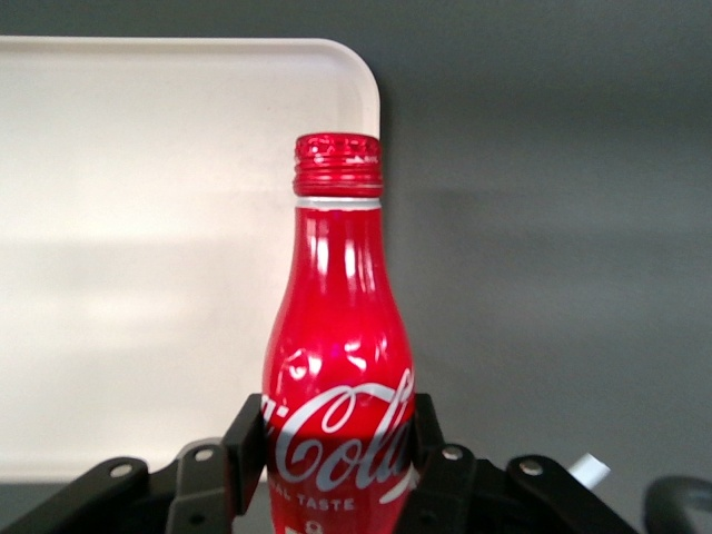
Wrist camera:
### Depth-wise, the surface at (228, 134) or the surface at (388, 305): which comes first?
Of the surface at (228, 134) and the surface at (388, 305), the one in front from the camera's view is the surface at (388, 305).

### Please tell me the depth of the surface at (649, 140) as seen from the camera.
The distance from the camera to the surface at (649, 140) is 25.8 centimeters.

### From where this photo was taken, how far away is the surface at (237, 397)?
The image puts the surface at (237, 397) at a depth of 28.4 centimeters.

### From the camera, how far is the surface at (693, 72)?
Looking through the camera, the surface at (693, 72) is about 25.1 centimeters away.

